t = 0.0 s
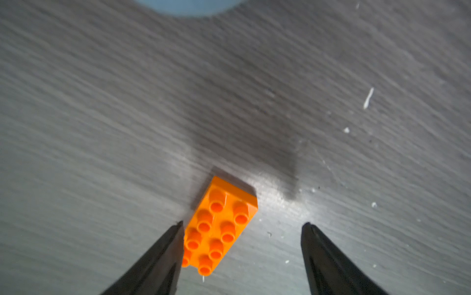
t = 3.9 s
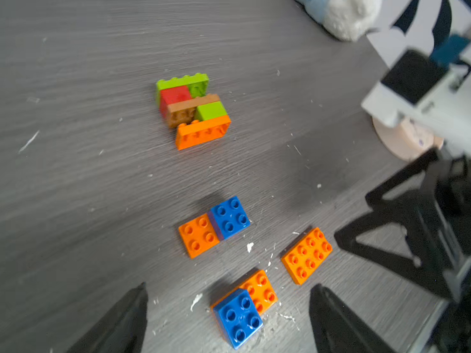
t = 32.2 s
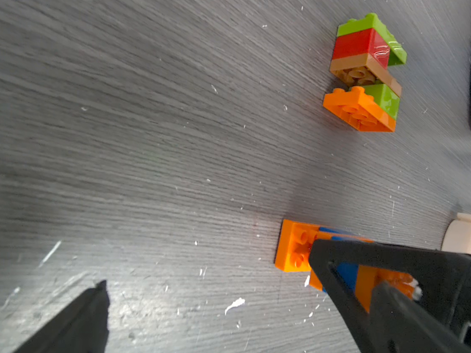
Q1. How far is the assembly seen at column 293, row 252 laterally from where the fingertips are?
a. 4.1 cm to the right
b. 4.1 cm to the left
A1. a

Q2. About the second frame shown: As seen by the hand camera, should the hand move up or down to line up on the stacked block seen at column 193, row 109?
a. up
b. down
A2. a

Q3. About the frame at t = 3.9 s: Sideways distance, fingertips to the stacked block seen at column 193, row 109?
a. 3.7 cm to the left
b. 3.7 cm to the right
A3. a

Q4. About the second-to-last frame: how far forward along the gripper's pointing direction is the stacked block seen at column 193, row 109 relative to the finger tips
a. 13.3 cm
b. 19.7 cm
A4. b

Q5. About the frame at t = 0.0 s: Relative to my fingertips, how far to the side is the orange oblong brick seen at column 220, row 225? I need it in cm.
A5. 1.2 cm to the left.

